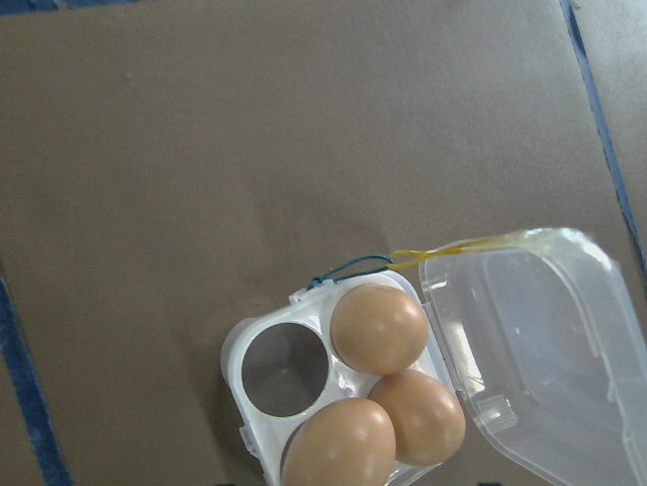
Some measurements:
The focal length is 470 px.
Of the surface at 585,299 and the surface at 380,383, the surface at 380,383 is lower.
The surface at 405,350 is 5.8 centimeters above the table.
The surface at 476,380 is 4.2 centimeters above the table.
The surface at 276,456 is 3.1 centimeters above the table.
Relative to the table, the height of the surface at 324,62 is 0.0 centimeters.
